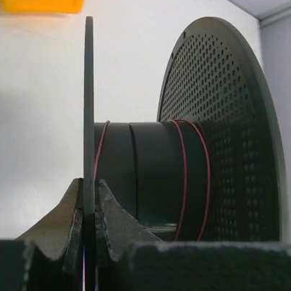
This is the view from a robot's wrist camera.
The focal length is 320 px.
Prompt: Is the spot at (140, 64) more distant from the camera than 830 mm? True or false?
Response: False

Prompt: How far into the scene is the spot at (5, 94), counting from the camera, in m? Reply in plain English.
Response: The spot at (5, 94) is at a depth of 0.382 m.

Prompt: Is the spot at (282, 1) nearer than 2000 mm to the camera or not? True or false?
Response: True

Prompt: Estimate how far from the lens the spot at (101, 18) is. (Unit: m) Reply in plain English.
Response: The z-distance from the camera to the spot at (101, 18) is 0.514 m.

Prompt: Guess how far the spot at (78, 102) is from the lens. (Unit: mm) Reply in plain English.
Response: In this image, the depth of the spot at (78, 102) is roughly 461 mm.

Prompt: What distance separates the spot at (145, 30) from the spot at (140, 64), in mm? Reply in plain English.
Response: The distance of the spot at (145, 30) from the spot at (140, 64) is about 71 mm.

